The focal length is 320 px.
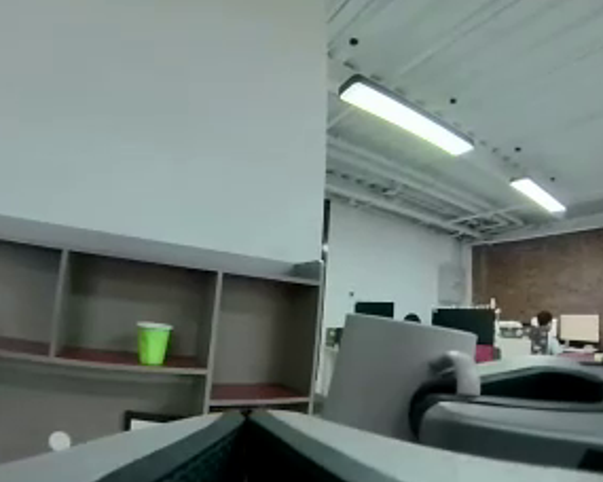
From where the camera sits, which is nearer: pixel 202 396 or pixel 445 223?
pixel 202 396

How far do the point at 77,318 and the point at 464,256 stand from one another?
19.402 feet

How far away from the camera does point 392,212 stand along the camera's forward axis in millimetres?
4811

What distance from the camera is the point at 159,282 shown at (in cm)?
70.1

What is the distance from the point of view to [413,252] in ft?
16.468

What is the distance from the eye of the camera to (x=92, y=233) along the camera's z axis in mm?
620

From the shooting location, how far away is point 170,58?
2.623 ft

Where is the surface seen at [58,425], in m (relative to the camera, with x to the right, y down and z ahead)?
(-0.532, 0.416, 0.521)

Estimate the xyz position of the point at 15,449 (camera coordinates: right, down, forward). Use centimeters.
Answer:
(-62.1, 46.7, 45.6)

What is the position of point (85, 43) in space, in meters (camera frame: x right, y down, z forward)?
(-0.569, -0.558, 0.679)

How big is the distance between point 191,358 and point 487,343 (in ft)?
8.235

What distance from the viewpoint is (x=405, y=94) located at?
2521mm

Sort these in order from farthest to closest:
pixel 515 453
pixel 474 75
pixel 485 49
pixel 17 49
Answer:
pixel 474 75 → pixel 485 49 → pixel 17 49 → pixel 515 453

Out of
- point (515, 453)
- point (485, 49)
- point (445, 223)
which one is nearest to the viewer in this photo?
point (515, 453)

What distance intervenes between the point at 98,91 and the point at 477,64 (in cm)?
246.9

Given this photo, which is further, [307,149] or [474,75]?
[474,75]

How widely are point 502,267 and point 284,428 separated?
6182 millimetres

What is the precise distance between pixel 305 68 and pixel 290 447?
1173 mm

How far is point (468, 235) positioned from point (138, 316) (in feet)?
18.701

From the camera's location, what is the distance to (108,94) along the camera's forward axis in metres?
0.697

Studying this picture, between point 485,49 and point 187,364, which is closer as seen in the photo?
point 187,364

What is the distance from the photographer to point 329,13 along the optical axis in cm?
180.2

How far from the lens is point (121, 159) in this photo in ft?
2.276
